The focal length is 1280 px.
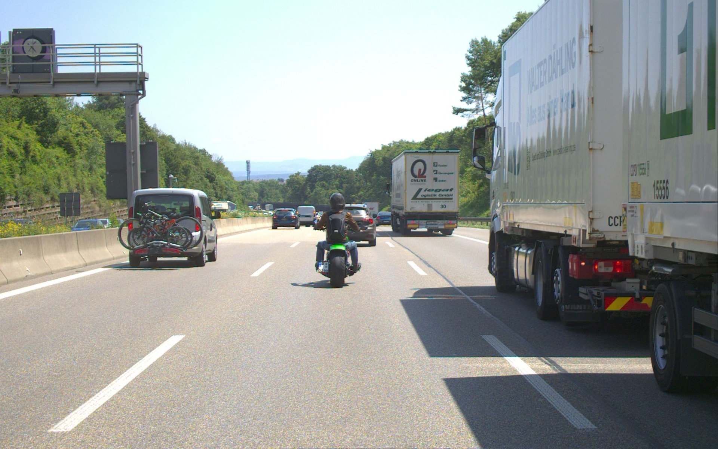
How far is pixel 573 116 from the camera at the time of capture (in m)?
14.4

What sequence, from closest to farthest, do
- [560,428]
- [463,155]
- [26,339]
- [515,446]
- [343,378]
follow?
[515,446] → [560,428] → [343,378] → [26,339] → [463,155]

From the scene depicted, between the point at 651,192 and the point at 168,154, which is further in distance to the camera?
the point at 168,154

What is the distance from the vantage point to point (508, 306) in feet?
61.1

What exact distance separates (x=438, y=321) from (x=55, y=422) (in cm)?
794

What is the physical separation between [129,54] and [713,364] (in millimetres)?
37810

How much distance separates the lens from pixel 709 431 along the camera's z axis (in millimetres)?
8597

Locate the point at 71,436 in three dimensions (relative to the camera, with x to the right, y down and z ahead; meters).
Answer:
(-1.83, 1.38, 8.24)

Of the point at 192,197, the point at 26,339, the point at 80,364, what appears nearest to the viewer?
the point at 80,364

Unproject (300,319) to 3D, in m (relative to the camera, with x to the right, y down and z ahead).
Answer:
(-0.73, 1.27, 16.42)

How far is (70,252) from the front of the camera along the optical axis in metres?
28.3

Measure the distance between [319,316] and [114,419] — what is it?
26.7ft

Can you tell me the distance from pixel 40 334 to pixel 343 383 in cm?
509

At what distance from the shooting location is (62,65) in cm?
4379

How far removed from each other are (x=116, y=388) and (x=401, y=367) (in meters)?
2.74

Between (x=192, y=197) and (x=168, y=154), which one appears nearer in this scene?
(x=192, y=197)

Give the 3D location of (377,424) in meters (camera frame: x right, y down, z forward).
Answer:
(0.14, 1.39, 8.80)

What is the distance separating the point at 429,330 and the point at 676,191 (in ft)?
18.8

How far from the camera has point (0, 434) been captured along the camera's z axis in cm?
834

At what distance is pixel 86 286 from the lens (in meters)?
22.7

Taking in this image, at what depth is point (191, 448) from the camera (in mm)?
7864

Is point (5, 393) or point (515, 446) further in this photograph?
point (5, 393)

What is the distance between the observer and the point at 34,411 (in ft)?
30.0
